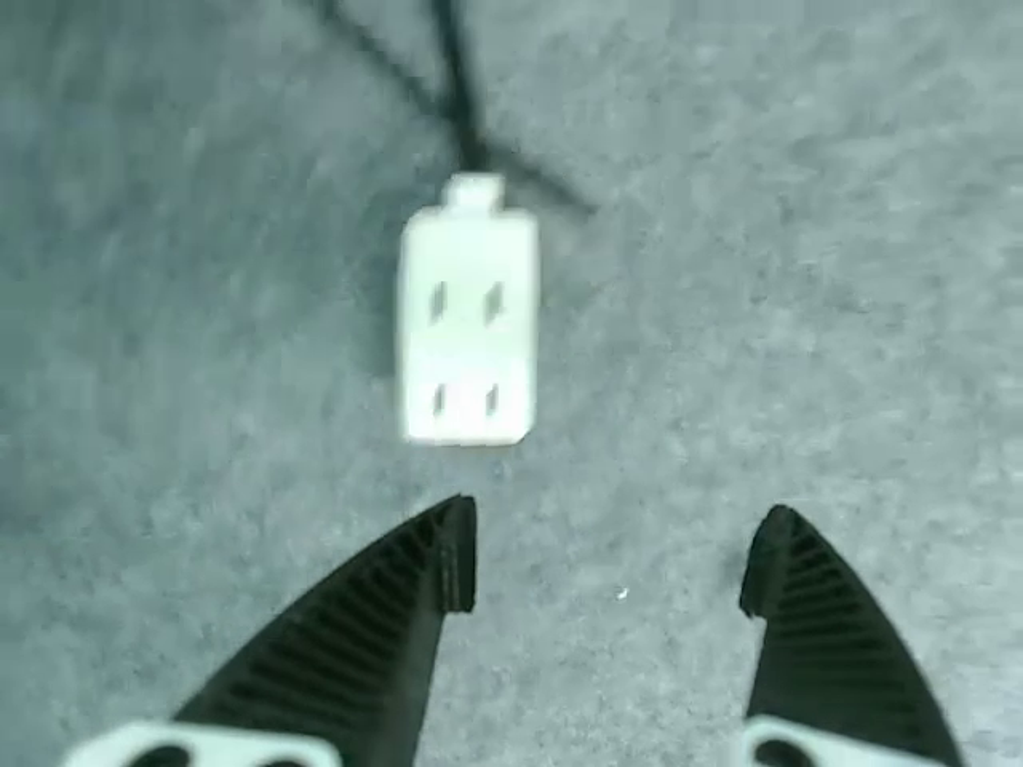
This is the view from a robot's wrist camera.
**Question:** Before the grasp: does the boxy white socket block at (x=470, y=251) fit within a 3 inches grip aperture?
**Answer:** yes

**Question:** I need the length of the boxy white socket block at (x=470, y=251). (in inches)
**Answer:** 2.3 inches

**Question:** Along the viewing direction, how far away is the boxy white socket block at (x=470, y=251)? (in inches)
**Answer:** 6.0 inches

